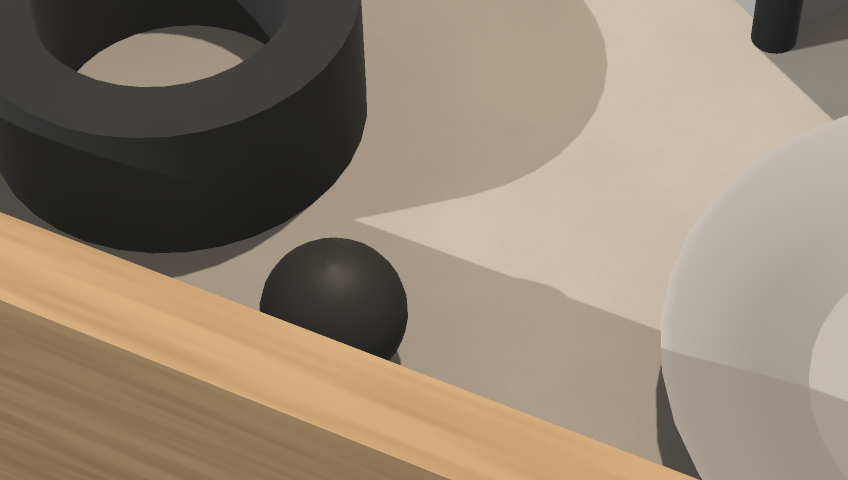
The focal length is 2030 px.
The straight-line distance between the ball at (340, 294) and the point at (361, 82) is 10cm.
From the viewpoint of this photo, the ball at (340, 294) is 53cm away.
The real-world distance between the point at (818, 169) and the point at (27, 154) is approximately 22cm.
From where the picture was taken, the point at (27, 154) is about 57cm away.
